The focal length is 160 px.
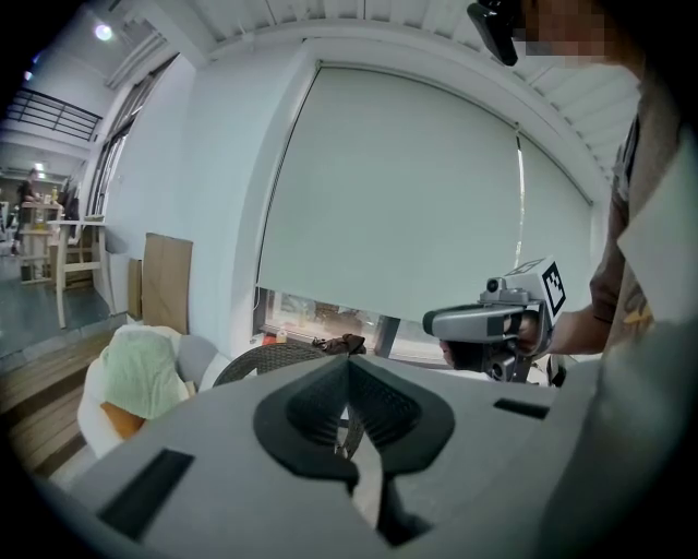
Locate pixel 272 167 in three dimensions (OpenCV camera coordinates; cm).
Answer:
(-37.5, -55.6, 68.1)

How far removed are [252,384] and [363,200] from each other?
724mm

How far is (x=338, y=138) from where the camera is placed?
25.42 inches

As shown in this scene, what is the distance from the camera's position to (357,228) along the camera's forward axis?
2.198ft

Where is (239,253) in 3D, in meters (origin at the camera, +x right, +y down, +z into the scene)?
(-0.470, -0.110, 0.634)

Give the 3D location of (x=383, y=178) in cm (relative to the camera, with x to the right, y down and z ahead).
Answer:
(15.8, -44.6, 65.0)

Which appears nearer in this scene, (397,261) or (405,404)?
(405,404)

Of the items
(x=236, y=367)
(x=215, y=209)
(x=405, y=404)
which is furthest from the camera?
(x=215, y=209)

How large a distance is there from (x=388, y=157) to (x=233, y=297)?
3.114 feet

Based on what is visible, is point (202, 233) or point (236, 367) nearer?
point (236, 367)

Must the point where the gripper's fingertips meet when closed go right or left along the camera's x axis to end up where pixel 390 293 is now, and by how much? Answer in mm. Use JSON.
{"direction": "right", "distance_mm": 175}

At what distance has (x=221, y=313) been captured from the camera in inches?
24.99

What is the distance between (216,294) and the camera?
62.3 centimetres

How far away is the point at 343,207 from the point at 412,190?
0.321 meters

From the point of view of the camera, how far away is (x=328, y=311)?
0.906 m

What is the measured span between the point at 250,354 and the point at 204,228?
60.0 centimetres

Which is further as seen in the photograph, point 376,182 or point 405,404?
point 376,182

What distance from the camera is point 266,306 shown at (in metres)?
0.903

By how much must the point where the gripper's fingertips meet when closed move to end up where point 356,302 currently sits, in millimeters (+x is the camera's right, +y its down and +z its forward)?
(28, 48, 579)

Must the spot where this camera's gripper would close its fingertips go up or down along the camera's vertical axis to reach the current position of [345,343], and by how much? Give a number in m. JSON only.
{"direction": "down", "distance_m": 0.265}

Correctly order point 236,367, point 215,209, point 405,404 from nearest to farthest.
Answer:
point 405,404 < point 236,367 < point 215,209

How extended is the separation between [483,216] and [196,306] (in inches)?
57.40

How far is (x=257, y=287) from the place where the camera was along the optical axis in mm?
818

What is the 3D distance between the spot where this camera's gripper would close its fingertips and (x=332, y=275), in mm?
589

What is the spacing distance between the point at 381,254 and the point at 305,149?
2.080 ft

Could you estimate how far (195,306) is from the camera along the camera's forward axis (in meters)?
0.618

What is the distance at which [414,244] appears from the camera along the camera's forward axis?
659 mm
